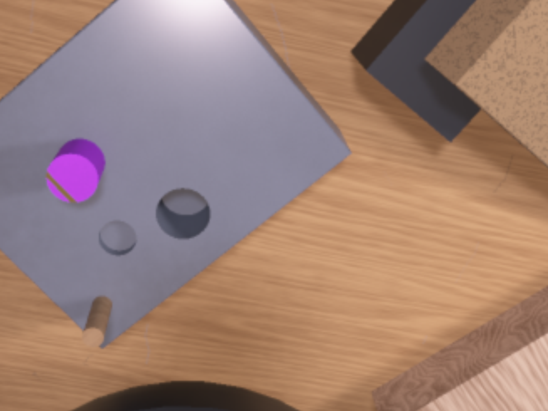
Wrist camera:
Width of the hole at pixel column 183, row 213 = 0.019 m
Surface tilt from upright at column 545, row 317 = 0 deg
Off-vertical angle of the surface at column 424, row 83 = 90 deg
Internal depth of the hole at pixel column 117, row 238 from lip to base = 0.005 m
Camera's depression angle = 69 deg
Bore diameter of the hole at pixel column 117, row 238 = 0.013 m
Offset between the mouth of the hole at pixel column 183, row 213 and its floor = 0.024 m
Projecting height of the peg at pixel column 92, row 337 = 0.024 m
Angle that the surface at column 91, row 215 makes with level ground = 0 deg
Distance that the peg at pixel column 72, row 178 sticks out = 0.018 m
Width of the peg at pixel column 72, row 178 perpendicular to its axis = 0.016 m
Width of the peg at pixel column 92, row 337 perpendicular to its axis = 0.007 m
